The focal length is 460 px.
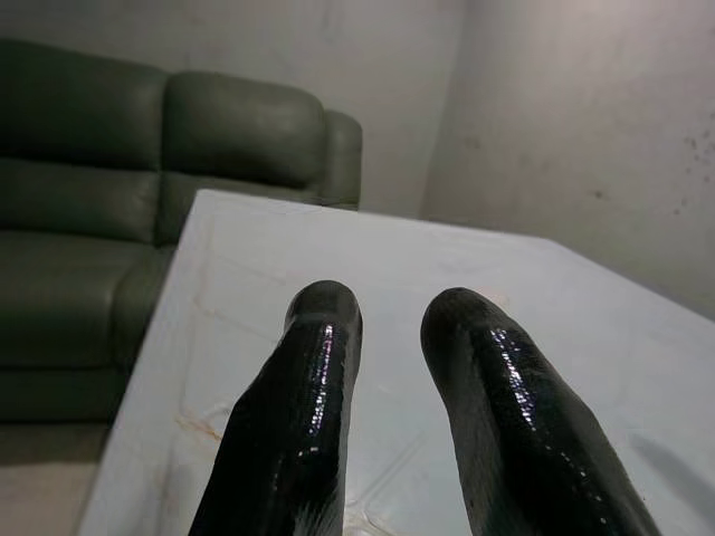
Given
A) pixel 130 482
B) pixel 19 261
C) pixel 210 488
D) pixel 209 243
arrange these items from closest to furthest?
pixel 210 488 < pixel 130 482 < pixel 209 243 < pixel 19 261

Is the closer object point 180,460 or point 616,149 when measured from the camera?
point 180,460

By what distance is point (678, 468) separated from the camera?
1.058 feet

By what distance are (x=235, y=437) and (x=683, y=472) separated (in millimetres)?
374

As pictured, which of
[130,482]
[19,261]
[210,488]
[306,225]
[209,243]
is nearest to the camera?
[210,488]

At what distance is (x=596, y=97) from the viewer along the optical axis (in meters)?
1.019

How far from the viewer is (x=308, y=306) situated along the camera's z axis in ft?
0.286

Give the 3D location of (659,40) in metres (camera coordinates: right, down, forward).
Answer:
(0.591, -0.451, 0.897)

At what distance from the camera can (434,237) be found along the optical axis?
0.837m

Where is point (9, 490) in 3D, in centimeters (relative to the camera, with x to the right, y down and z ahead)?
(-67.8, 42.9, 86.8)

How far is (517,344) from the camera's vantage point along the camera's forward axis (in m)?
0.074

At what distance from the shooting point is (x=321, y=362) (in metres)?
0.069

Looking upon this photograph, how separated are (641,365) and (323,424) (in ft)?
1.690

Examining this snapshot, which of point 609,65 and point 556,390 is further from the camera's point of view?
point 609,65

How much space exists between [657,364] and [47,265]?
3.598ft

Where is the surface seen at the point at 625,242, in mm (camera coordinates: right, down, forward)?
(546, -51, 940)

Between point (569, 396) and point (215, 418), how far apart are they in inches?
10.02

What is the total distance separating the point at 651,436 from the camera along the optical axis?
0.354 metres

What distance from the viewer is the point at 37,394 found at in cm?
90.1

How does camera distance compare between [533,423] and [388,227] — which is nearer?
[533,423]

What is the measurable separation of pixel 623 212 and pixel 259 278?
0.812m

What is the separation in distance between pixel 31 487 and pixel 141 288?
43.2 centimetres

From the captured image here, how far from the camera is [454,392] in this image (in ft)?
0.276
